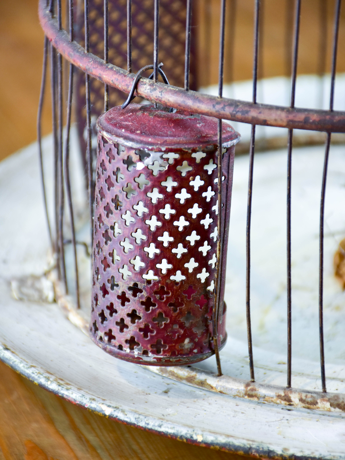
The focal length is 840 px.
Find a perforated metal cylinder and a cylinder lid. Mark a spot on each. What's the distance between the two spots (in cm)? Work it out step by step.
Perforated metal cylinder: at (158, 234), depth ~ 35.0 cm
Cylinder lid: at (163, 129), depth ~ 33.8 cm
Offset in the image plane ~ 4.3 cm
Depth offset = 35.0 - 33.8 = 1.2 cm
Straight-line distance = sqrt(offset in the image plane**2 + depth offset**2) = sqrt(4.3**2 + 1.2**2) = 4.5 cm
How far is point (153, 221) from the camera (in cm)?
35.1
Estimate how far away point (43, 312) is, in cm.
45.6
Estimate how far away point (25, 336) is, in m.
0.428
